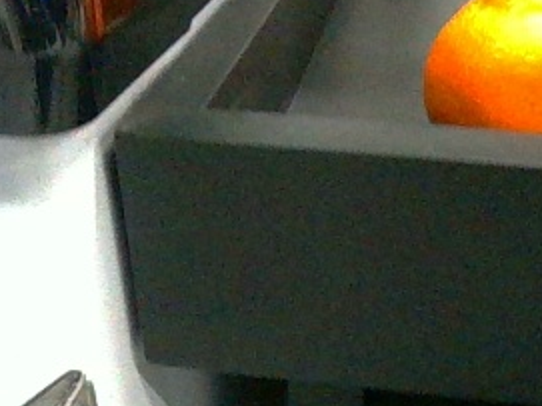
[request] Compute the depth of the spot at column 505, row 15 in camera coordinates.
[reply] 335 millimetres
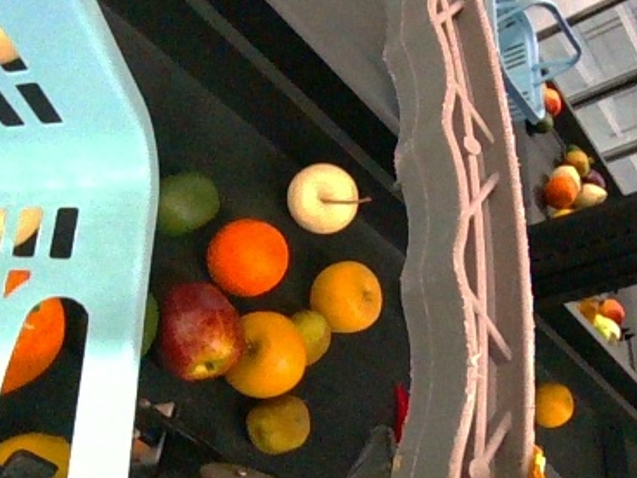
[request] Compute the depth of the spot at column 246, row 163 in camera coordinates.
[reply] 807 millimetres
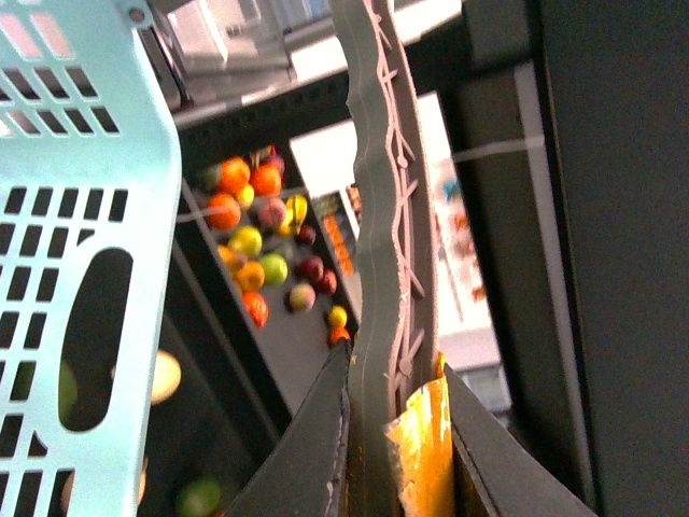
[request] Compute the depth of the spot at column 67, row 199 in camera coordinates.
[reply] 266 millimetres
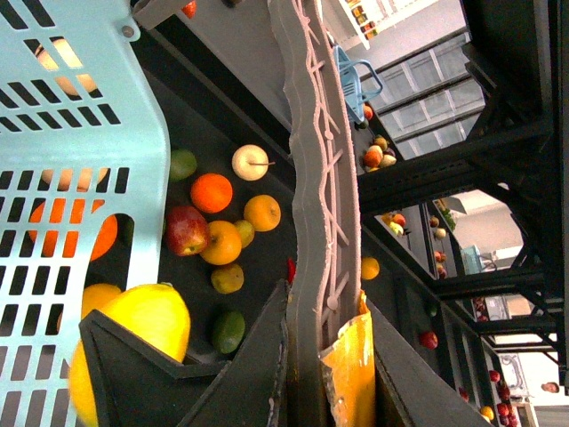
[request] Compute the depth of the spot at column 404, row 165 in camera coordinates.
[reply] 1042 millimetres
